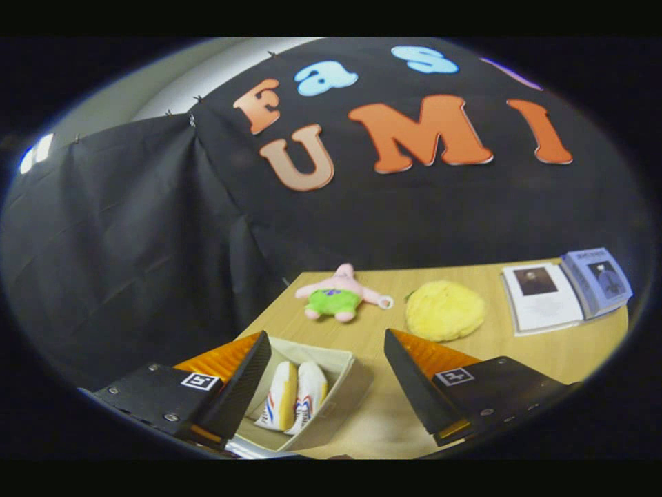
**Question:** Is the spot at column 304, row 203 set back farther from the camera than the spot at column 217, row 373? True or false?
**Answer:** true

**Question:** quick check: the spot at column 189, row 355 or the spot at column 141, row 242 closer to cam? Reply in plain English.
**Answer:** Looks like the spot at column 141, row 242.

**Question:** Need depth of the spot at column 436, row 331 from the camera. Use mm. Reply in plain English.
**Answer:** The camera is 333 mm from the spot at column 436, row 331.

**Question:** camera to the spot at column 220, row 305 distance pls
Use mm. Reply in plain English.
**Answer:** Roughly 1020 mm.

